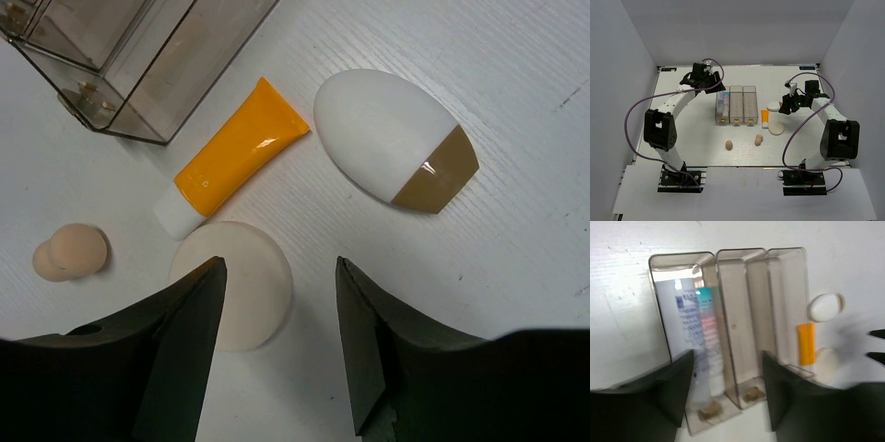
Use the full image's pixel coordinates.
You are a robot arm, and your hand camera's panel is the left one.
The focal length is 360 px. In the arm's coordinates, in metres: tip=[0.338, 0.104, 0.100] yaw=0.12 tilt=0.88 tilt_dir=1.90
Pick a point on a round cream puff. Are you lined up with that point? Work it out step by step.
Round cream puff: pixel (247, 267)
Spot straight below the gripper: (319, 247)
Error right in the picture ~ -0.048 m
Error up in the picture ~ -0.014 m
Picture right, in the arm's axes = (cos(yaw), sin(yaw)) = (cos(0.12), sin(0.12)) = (0.993, 0.120)
Picture up, in the arm's axes = (-sin(yaw), cos(yaw)) = (-0.120, 0.993)
Move = error right * picture right + error up * picture up = -0.048 * (0.993, 0.120) + (-0.014) * (-0.120, 0.993) = (-0.046, -0.020) m
Target = tip + move = (0.338, 0.104) + (-0.046, -0.020) = (0.292, 0.084) m
Distance to move = sqrt((-0.046)**2 + (-0.020)**2) = 0.050 m
Lined up (within 0.02 m)? 0.050 >= 0.02, so no
